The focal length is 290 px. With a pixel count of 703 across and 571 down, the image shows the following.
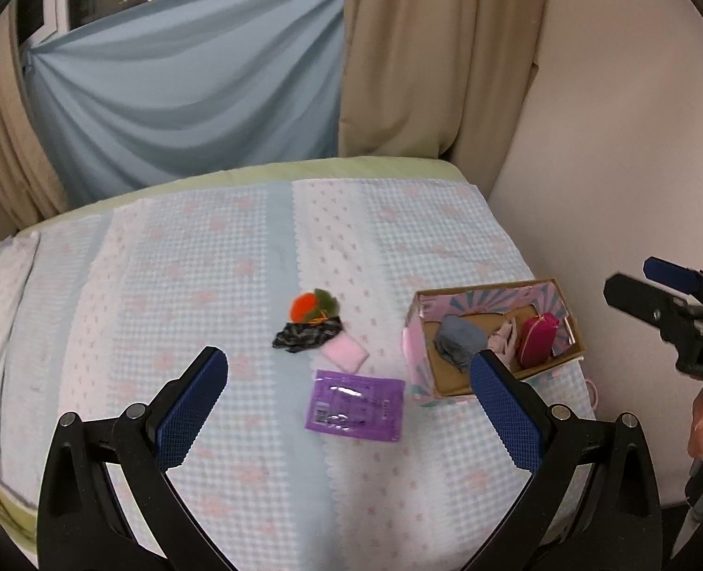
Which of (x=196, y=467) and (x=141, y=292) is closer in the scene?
(x=196, y=467)

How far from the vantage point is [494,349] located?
452mm

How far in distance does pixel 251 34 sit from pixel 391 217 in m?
0.75

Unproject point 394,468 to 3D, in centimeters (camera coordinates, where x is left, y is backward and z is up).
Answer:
(-6.7, -38.5, -29.0)

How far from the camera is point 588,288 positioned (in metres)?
0.58

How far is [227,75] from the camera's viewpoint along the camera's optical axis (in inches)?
27.50

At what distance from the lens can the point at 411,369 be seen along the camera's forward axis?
0.48 m

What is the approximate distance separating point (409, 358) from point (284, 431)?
0.25 metres

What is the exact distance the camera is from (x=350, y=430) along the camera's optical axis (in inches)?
16.59

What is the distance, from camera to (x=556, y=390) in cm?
44.5

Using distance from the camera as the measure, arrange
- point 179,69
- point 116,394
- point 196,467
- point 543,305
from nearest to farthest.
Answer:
point 196,467, point 116,394, point 543,305, point 179,69

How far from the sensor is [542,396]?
0.44 metres

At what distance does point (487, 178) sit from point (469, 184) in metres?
0.17

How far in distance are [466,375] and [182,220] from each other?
747 millimetres

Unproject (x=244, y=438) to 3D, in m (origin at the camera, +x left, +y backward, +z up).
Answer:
(0.173, -0.399, -0.251)

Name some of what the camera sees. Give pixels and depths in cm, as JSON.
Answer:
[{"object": "magenta pouch", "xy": [536, 337], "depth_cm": 43.3}, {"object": "dark scrunchie", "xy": [306, 336], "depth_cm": 46.2}, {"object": "bed", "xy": [185, 273], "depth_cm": 56.7}, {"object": "orange-and-green pompom", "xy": [312, 304], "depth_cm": 49.0}, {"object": "purple packet", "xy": [355, 406], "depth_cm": 44.7}]

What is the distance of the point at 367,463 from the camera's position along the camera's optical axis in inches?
15.39

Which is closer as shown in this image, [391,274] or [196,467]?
[196,467]
